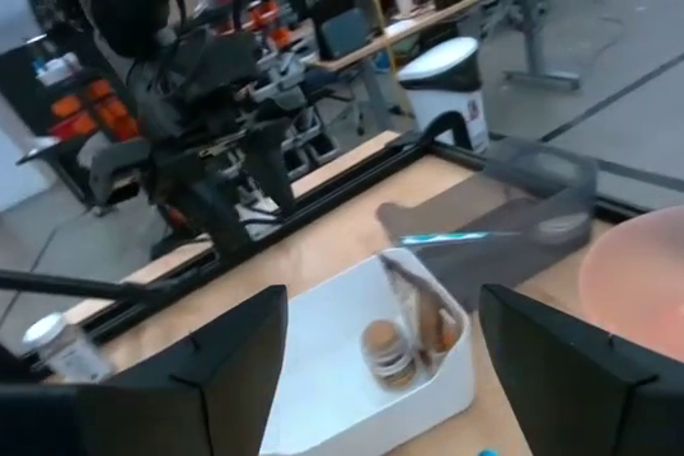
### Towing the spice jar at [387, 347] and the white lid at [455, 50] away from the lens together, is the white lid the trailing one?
no

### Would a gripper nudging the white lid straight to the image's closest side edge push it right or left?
right

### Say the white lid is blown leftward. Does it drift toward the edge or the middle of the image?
the middle

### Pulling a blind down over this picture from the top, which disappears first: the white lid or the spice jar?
the white lid

